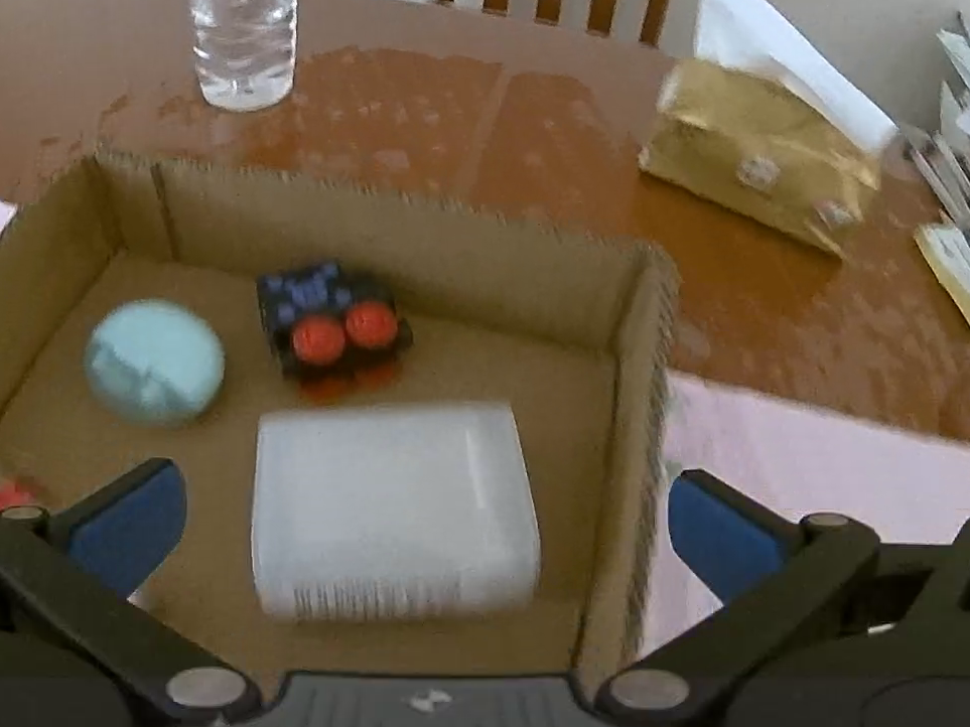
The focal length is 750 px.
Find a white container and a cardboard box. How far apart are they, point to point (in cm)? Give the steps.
White container: pixel (396, 513), depth: about 21.2 cm
Cardboard box: pixel (547, 321), depth: about 30.7 cm
Offset in the image plane: about 7.9 cm
Depth offset = 30.7 - 21.2 = 9.5 cm
Total distance = sqrt(offset in the image plane^2 + depth offset^2) = sqrt(7.9^2 + 9.5^2) = 12.4 cm
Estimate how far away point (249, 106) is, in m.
0.436
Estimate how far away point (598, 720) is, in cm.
5.3
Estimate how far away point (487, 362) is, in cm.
30.9
